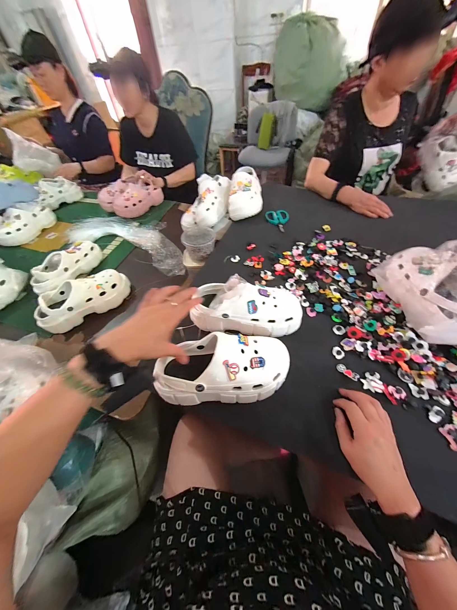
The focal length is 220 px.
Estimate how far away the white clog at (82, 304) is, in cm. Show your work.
Edge pixels: (35, 323), (128, 278)
Actual size: about 32.7 cm
Apparent size = sqrt((128 - 35)^2 + (323 - 278)^2) = 103 px
Distance from the camera = focal length * actual size / apparent size = 220 * 32.7 / 103 = 69.8 cm
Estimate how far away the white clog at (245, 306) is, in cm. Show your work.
Edge pixels: (190, 312), (302, 322)
Actual size: about 24.7 cm
Apparent size = sqrt((302 - 190)^2 + (322 - 312)^2) = 112 px
Distance from the camera = focal length * actual size / apparent size = 220 * 24.7 / 112 = 48.5 cm
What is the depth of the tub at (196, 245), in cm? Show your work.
Edge pixels: (198, 227), (198, 263)
Actual size: about 12.8 cm
Apparent size = 263 - 227 = 36 px
Distance from the camera = focal length * actual size / apparent size = 220 * 12.8 / 36 = 78.2 cm
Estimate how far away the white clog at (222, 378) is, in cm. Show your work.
Edge pixels: (152, 372), (290, 365)
Actual size: about 25.0 cm
Apparent size = sqrt((290 - 152)^2 + (372 - 365)^2) = 138 px
Distance from the camera = focal length * actual size / apparent size = 220 * 25.0 / 138 = 39.9 cm
